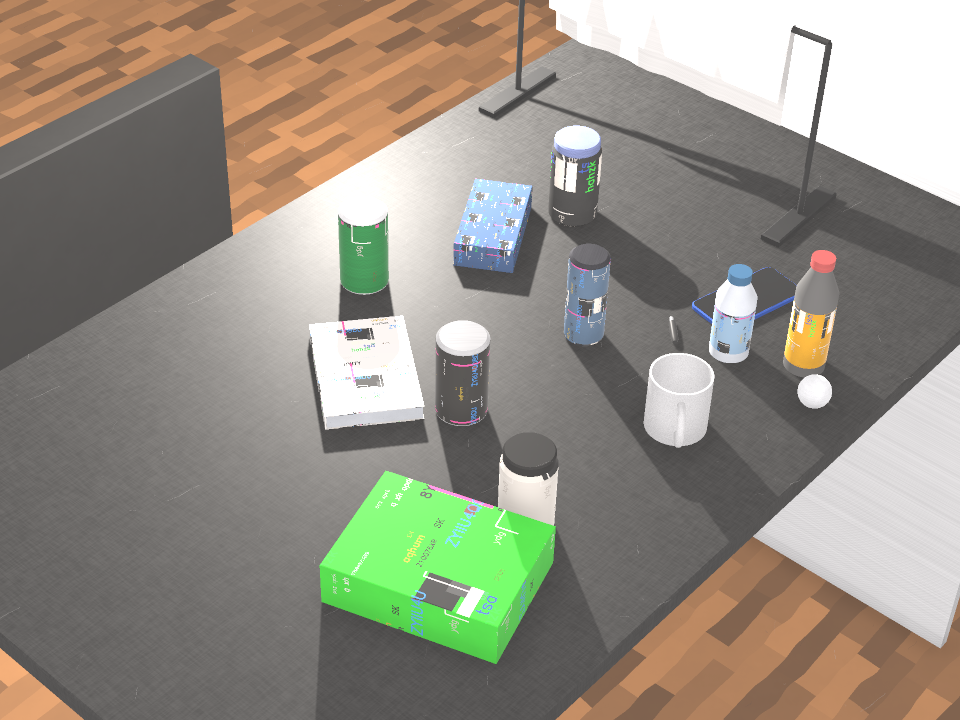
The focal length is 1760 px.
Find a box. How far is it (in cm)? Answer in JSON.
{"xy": [438, 565], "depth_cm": 191.9}
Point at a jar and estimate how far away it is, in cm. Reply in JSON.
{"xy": [575, 176], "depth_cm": 244.3}
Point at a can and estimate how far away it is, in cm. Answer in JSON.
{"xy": [363, 245], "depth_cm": 231.7}
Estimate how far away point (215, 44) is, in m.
4.537
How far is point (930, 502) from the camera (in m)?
2.895
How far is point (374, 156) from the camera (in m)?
2.630
